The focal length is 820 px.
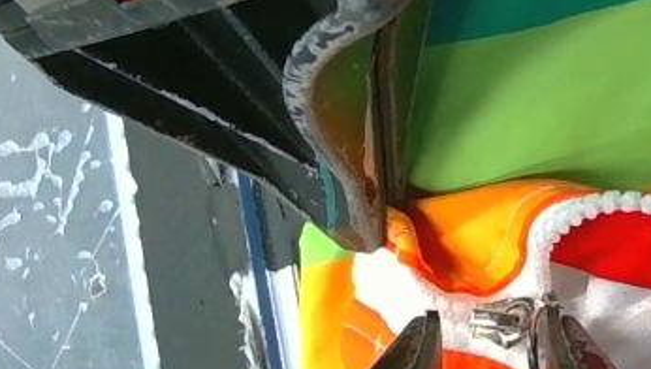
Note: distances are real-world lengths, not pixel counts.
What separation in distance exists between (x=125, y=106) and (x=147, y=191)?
110 millimetres

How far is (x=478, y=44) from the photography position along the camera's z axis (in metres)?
0.16

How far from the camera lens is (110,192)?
0.940 ft

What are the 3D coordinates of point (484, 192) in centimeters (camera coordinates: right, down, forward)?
(3.3, 0.2, 16.6)

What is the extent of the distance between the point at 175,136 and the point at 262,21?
61mm

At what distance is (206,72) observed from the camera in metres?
0.15

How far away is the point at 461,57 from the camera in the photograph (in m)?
0.16

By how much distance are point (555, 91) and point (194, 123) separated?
70mm

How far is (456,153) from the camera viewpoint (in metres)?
0.17

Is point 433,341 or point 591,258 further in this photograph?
point 591,258

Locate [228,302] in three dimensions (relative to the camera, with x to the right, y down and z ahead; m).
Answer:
(-0.026, 0.033, 0.237)

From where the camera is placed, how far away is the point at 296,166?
16.6 centimetres

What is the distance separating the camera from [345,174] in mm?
150

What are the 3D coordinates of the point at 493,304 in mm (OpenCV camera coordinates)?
(34, 24, 162)

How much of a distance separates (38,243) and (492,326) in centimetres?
21.2

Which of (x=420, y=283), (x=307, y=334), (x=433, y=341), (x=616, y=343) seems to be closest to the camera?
(x=433, y=341)

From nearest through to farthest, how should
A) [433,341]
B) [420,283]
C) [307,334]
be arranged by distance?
[433,341] < [420,283] < [307,334]

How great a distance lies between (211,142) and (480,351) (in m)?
0.07

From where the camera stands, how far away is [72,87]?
15.5 cm

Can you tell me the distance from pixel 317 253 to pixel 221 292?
4.3cm

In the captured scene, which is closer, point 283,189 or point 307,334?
point 283,189

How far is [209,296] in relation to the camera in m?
0.24

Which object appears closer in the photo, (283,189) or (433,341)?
(433,341)
